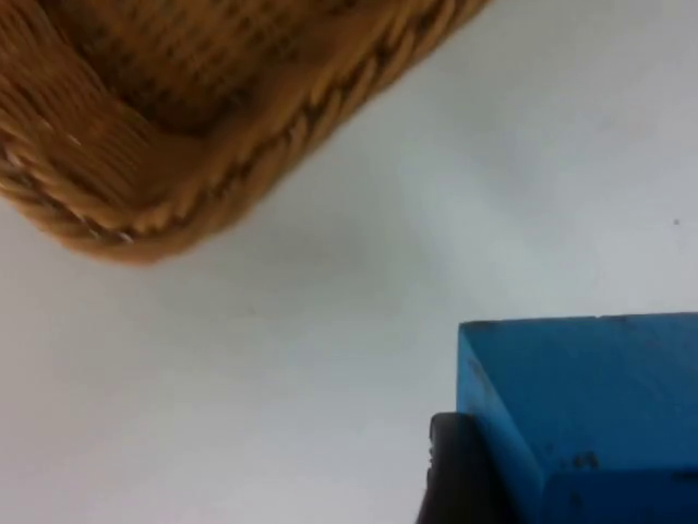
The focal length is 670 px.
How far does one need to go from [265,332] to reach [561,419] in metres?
0.17

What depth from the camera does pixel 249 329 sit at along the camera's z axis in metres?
0.25

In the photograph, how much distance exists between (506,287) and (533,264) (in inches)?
0.50

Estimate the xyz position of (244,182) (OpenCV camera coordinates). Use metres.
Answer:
(-0.028, -0.023, 0.170)

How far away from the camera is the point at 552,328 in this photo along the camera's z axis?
11.5 cm

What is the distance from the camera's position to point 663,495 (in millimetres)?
79

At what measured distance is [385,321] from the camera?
24.7 cm

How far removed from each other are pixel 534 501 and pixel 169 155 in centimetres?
16.1

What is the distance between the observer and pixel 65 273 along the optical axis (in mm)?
246

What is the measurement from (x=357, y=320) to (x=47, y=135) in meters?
0.12

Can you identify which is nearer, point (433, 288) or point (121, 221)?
point (121, 221)

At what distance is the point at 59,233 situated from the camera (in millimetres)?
176

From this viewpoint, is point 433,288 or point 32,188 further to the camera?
point 433,288

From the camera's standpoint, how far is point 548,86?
0.23 meters

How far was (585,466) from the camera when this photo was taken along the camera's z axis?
0.08 m

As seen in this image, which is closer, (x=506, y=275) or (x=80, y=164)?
(x=80, y=164)

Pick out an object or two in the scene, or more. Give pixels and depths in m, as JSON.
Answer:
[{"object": "blue block", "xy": [589, 405], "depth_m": 0.092}]

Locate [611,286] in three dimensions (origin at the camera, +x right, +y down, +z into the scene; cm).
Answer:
(9.3, 0.5, 24.4)
